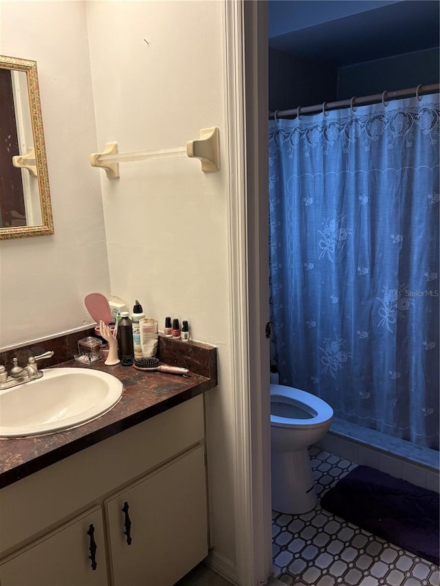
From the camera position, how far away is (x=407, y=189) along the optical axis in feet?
7.04

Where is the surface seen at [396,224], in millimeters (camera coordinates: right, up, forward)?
(816, 318, 2205)

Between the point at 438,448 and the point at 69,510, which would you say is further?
the point at 438,448

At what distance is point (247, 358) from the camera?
1494mm

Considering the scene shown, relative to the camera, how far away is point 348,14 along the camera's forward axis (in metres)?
2.28

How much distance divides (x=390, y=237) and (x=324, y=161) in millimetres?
501

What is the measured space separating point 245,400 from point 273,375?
103cm

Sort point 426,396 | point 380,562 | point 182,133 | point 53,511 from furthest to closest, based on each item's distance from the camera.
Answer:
point 426,396
point 380,562
point 182,133
point 53,511

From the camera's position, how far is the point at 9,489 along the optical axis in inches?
44.5

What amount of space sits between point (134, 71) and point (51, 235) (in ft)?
2.06

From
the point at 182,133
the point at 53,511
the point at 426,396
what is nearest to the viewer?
the point at 53,511

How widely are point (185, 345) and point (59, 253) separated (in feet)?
1.88

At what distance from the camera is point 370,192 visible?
2.25 meters

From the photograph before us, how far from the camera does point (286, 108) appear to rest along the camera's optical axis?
105 inches

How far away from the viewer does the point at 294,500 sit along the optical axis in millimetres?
2078

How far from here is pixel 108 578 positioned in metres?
1.41

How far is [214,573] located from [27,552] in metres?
0.80

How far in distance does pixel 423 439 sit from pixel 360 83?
2.22 metres

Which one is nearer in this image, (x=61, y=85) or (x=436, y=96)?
(x=61, y=85)

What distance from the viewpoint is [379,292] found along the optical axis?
2316 mm

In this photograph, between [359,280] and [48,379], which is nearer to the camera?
[48,379]

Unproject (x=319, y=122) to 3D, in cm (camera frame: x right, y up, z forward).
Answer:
(49, 84, 235)

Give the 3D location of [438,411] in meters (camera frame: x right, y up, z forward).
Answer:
(1.04, -0.56, 2.27)
